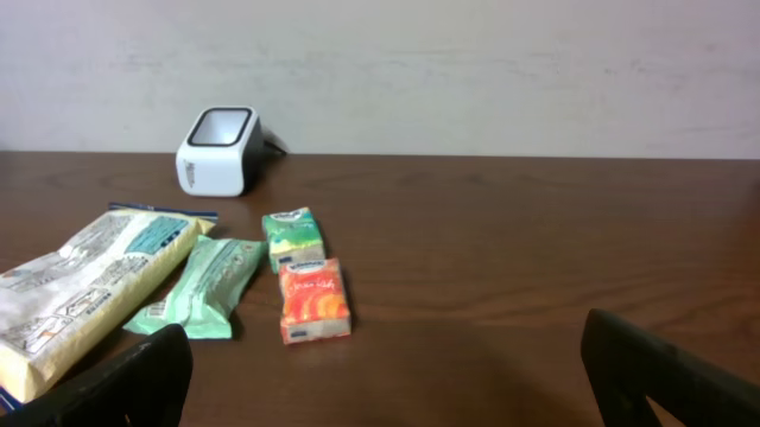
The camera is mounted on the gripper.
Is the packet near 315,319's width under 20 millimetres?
No
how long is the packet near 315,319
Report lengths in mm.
66 millimetres
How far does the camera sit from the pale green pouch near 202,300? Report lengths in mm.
292 millimetres
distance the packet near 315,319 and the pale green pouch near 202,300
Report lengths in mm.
88 millimetres
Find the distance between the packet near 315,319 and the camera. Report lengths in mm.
287 millimetres
